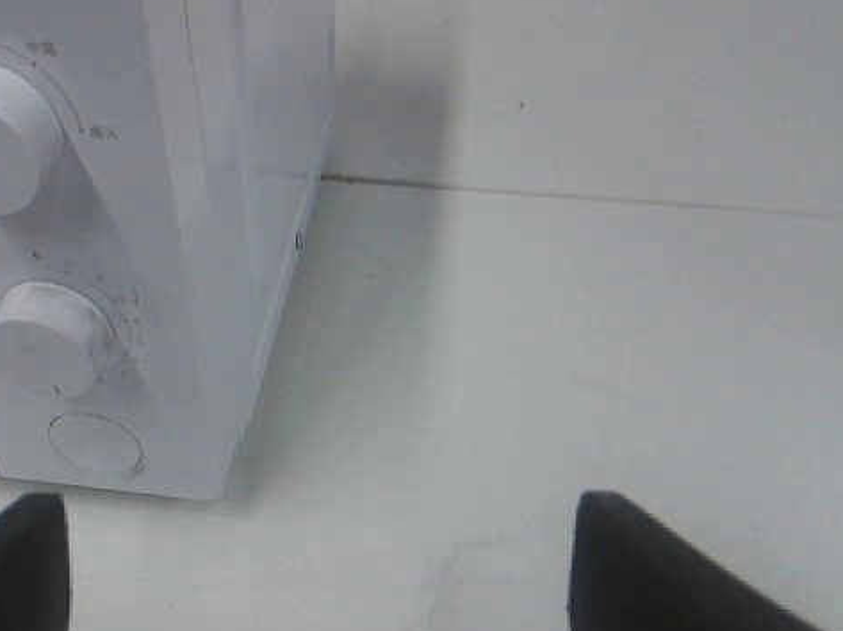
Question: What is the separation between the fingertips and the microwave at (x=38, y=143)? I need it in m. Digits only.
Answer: 0.154

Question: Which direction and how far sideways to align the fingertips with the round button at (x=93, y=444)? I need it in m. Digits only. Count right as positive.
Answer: -0.081

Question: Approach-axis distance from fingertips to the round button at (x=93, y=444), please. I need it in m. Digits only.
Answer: 0.196

